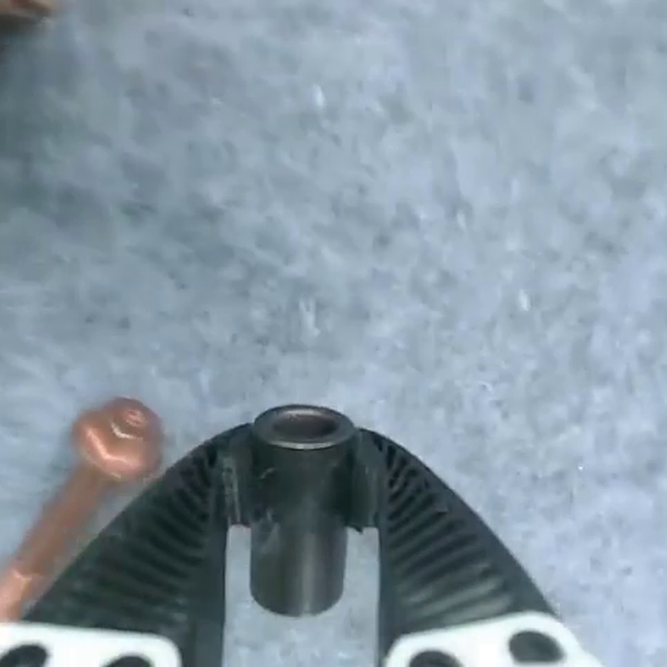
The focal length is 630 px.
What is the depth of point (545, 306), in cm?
14.0
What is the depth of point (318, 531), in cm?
11.7
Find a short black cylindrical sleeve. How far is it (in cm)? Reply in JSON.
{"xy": [299, 534], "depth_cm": 11.6}
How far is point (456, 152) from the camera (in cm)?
13.3
